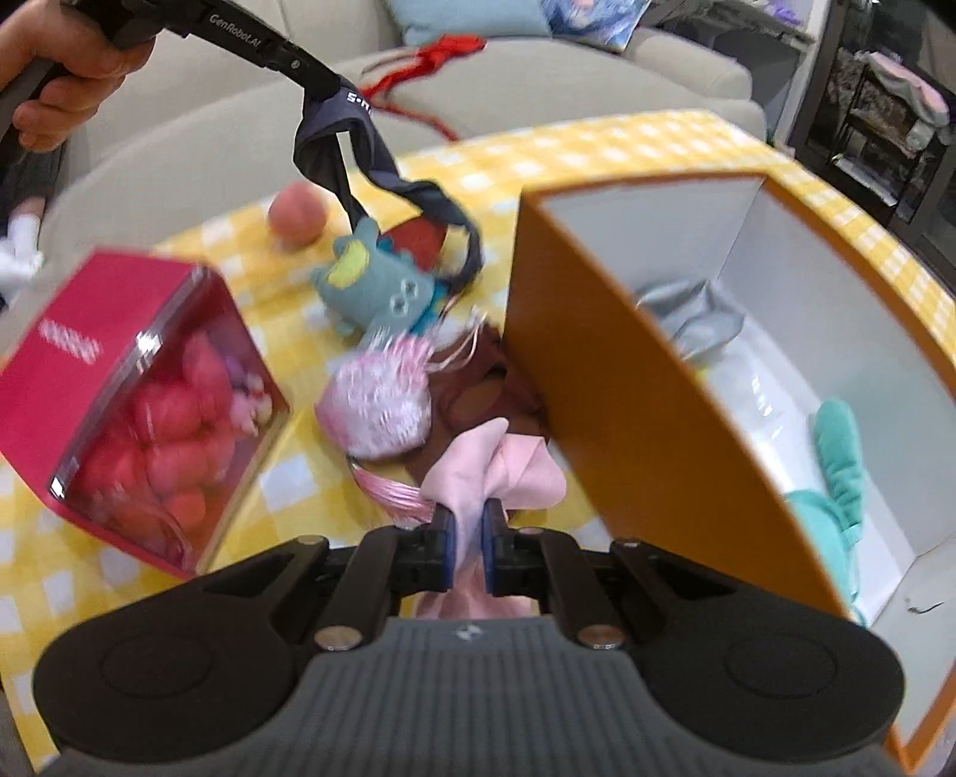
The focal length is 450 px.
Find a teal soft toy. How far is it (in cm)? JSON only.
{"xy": [373, 287], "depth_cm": 25.5}
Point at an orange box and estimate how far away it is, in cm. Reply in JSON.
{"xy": [672, 470], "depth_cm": 14.5}
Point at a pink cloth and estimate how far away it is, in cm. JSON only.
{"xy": [486, 462], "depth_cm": 14.6}
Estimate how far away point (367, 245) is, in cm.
25.1
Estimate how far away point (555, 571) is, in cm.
8.1
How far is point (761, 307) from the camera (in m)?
0.28
